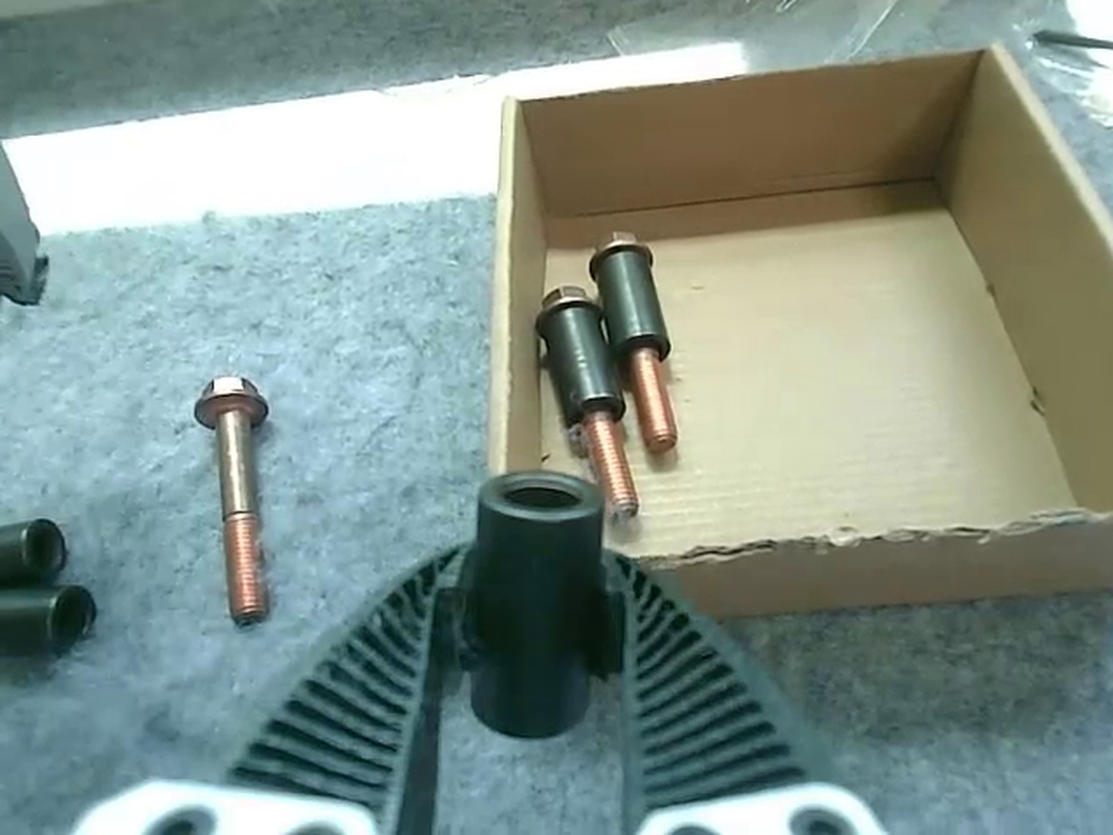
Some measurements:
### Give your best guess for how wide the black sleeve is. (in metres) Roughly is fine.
0.02 metres

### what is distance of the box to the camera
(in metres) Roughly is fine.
0.25 metres

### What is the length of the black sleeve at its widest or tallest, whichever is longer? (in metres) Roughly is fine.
0.04 metres

